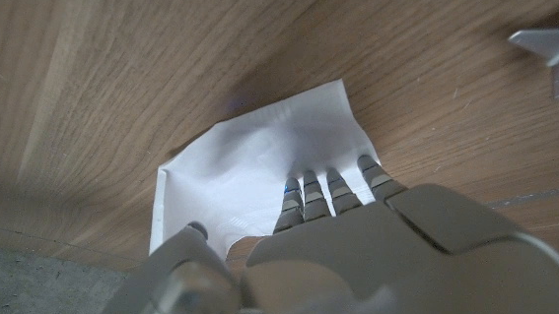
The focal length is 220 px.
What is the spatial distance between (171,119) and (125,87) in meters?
0.03

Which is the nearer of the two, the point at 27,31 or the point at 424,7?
the point at 424,7

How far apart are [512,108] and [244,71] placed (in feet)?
0.57

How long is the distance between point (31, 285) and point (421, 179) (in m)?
0.93

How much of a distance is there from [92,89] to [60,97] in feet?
0.11

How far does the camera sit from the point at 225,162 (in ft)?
0.62

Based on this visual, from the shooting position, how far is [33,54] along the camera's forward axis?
142mm

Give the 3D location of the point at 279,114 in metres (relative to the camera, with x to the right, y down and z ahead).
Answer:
(0.000, -0.028, 0.157)

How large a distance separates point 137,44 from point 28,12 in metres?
0.06

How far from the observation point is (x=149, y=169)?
0.752 feet

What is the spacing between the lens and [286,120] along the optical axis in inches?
6.28

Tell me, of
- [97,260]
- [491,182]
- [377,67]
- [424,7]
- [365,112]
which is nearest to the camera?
[424,7]

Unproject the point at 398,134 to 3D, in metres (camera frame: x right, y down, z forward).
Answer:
(0.090, -0.016, 0.166)

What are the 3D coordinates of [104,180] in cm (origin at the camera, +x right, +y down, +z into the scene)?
(-20.2, 2.5, 25.4)

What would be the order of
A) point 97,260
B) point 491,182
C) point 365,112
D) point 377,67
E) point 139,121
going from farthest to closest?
point 97,260
point 491,182
point 139,121
point 365,112
point 377,67

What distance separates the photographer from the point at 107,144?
203mm

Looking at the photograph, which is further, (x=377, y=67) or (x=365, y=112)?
(x=365, y=112)

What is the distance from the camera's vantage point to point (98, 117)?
7.03 inches

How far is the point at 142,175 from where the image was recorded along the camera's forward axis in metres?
0.24

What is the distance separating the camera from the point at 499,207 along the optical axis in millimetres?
231

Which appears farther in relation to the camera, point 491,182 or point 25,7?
point 491,182

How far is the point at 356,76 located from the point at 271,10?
0.06 metres

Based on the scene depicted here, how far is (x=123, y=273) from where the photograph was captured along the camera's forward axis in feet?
2.24
